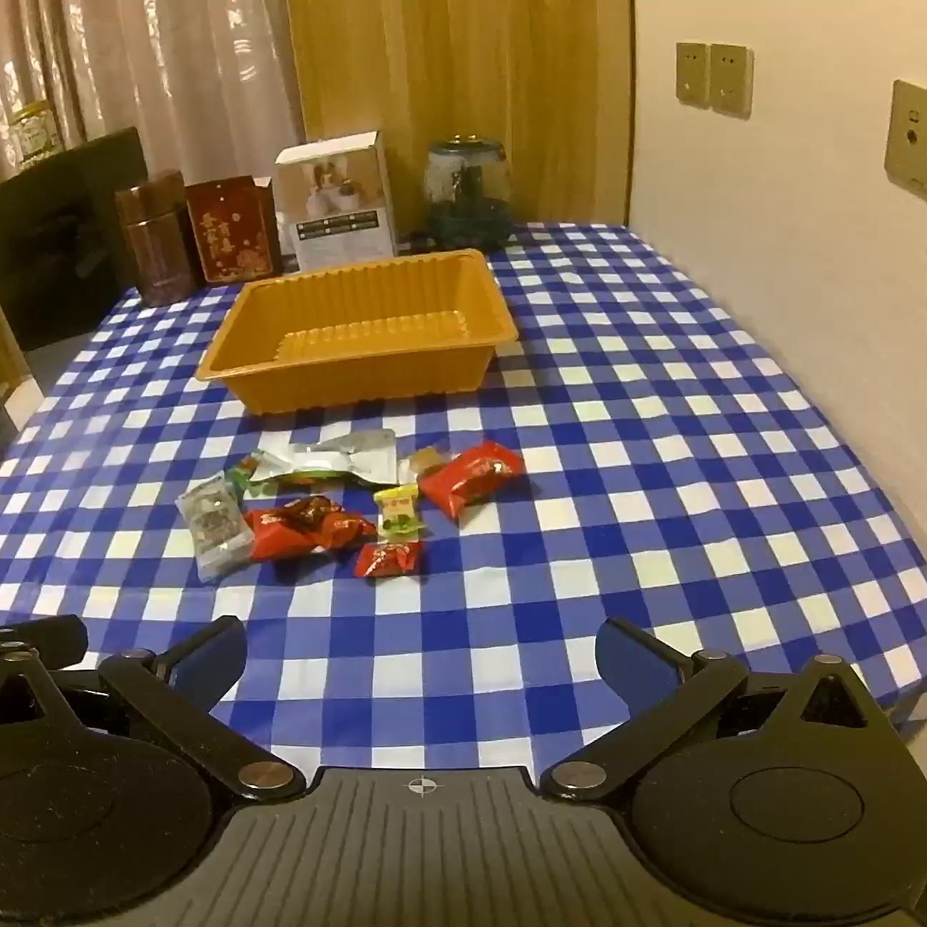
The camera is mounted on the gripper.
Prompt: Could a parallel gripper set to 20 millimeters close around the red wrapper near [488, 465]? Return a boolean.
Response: False

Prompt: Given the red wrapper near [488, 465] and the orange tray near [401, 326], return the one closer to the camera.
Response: The red wrapper

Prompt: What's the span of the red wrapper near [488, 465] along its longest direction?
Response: 65 millimeters

